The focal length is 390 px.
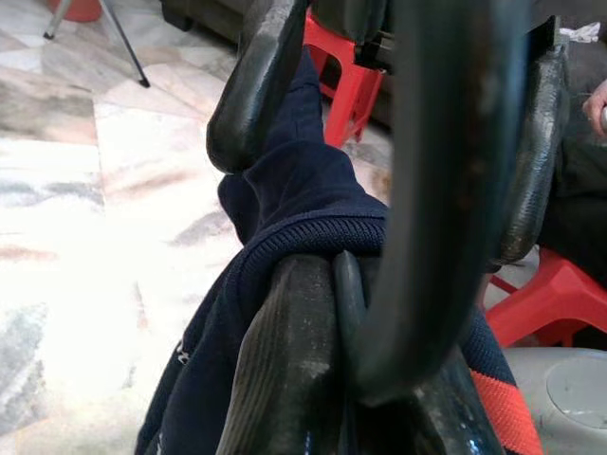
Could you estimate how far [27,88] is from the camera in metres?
1.147

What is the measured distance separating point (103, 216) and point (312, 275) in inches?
40.32

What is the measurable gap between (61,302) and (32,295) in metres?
0.057

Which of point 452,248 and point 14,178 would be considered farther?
point 14,178

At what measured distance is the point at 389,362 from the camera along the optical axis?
0.061 meters

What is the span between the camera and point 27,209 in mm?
903

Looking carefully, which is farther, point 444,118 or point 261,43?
point 261,43

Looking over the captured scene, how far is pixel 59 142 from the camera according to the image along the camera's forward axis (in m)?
1.056

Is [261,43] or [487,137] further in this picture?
[261,43]

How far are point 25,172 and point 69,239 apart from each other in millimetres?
243

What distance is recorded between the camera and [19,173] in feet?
3.133

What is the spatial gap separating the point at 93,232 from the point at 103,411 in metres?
0.420

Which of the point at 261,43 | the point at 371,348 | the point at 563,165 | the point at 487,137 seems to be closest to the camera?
the point at 487,137

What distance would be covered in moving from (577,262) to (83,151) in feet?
4.013

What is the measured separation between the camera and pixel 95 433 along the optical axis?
0.674 m

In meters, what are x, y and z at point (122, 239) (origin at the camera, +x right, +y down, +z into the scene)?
(-0.457, 0.028, 0.934)

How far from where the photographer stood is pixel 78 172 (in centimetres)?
101.2

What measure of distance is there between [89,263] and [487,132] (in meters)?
0.983

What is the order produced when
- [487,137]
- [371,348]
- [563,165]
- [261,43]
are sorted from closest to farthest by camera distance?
[487,137], [371,348], [261,43], [563,165]

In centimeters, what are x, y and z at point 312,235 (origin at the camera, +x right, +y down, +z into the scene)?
(0.1, 0.2, 8.3)

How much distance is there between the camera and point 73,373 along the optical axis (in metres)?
0.720

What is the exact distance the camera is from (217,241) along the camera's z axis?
1.023m

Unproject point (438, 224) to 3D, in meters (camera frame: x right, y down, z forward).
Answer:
(0.015, 0.000, 0.045)
